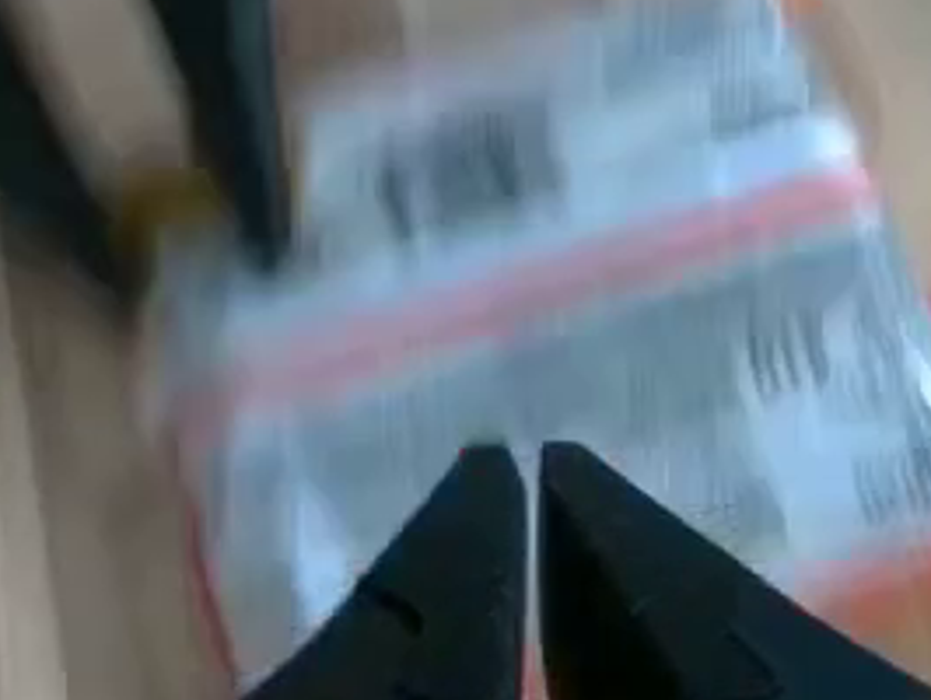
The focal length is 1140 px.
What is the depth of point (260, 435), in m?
0.18
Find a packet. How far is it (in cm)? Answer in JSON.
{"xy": [614, 330], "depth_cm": 18.1}
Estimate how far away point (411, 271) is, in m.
0.18
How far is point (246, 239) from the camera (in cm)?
18.5
